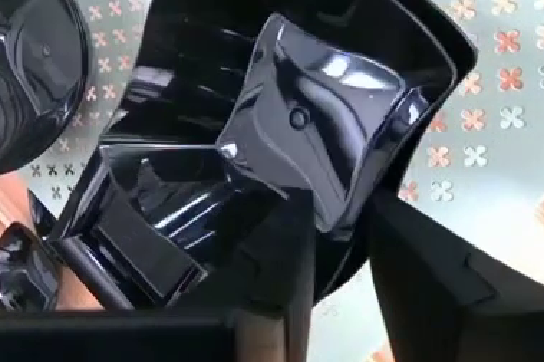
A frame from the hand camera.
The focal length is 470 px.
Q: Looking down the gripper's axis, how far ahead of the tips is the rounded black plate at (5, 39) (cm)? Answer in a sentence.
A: In the pointing direction, the distance still to close between the jaws and the rounded black plate at (5, 39) is 8.8 cm.
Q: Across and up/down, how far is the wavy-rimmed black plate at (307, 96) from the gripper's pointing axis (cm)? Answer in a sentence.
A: To line the gripper up with the wavy-rimmed black plate at (307, 96) in its own frame, it should move 0.8 cm left and 2.3 cm up.
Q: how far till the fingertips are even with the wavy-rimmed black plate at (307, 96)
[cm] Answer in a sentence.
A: The forward offset of the wavy-rimmed black plate at (307, 96) from the gripper's fingertips along the tool axis is 1.2 cm.
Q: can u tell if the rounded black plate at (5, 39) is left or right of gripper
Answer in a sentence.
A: To grasp the rounded black plate at (5, 39), the jaws have to slide left.
